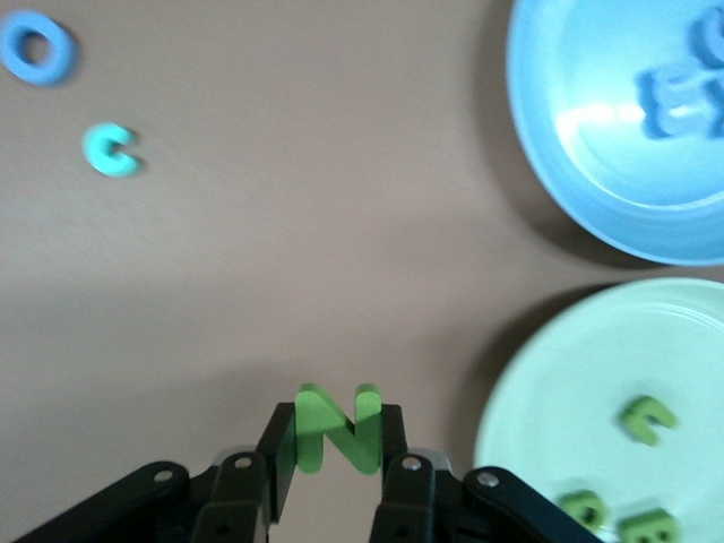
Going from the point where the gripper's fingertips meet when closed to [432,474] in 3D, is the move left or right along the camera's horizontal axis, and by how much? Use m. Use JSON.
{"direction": "right", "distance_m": 0.028}

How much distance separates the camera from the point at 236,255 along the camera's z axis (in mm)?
241

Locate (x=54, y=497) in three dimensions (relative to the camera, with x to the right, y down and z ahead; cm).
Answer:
(-18.3, 13.0, 25.6)

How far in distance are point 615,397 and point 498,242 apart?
0.115 metres

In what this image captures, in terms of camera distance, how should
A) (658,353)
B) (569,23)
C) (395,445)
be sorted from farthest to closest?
(658,353) > (569,23) > (395,445)

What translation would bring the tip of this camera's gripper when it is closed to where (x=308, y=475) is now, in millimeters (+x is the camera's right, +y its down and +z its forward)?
(-24, 56, 94)

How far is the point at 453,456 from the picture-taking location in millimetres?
259

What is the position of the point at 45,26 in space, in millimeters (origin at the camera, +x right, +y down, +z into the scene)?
(-158, -124, 216)

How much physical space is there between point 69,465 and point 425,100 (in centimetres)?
29.0

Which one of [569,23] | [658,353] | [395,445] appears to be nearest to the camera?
[395,445]

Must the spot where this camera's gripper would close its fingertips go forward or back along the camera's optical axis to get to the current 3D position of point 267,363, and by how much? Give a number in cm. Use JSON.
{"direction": "forward", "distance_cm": 8.5}

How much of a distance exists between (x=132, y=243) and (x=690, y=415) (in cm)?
33.5

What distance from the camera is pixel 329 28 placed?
227 millimetres

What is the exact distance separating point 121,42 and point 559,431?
32.2cm

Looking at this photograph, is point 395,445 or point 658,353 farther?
point 658,353

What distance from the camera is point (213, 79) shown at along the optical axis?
229 millimetres

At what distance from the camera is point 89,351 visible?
245 mm

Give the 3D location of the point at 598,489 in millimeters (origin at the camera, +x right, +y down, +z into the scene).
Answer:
(140, 128, 260)

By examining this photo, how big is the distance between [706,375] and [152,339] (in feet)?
1.046

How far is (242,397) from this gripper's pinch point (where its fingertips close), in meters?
0.106

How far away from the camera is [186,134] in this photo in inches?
9.13

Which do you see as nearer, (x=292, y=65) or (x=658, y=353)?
(x=292, y=65)

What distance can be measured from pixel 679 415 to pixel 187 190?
0.310 metres

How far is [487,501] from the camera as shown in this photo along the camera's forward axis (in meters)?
0.102

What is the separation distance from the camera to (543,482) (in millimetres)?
258

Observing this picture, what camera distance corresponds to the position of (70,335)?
9.60 inches

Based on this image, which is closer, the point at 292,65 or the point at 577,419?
the point at 292,65
